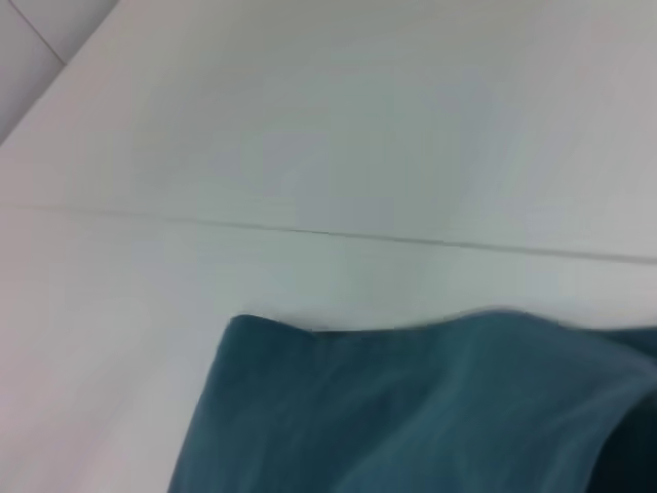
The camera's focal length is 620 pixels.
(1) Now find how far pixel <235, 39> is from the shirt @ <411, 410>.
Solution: Approximately 47 centimeters
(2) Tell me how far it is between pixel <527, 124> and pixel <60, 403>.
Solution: Approximately 37 centimeters
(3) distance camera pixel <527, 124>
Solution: Approximately 43 centimeters
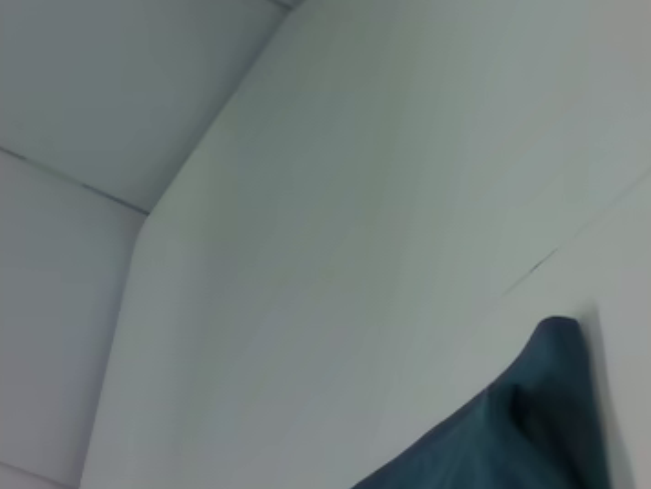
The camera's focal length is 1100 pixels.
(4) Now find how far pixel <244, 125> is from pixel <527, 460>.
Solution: Approximately 71 centimeters
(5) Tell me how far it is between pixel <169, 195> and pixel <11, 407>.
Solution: Approximately 30 centimeters
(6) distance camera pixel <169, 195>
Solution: Approximately 127 centimeters
